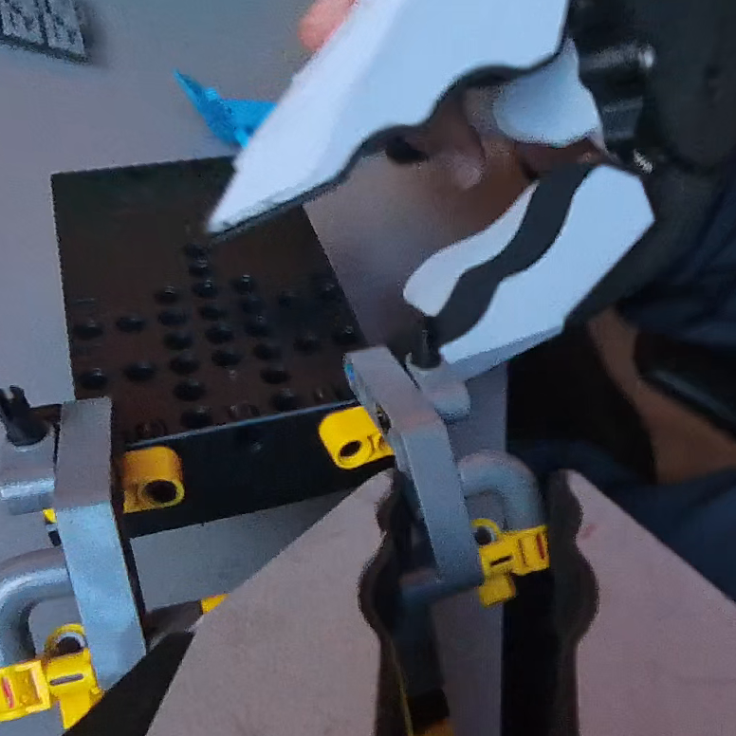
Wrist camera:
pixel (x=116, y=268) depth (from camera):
0.182 m
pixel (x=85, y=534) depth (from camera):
0.118 m
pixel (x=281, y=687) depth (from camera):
0.082 m
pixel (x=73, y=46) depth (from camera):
0.298 m
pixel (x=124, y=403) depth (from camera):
0.148 m
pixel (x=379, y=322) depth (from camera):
0.287 m
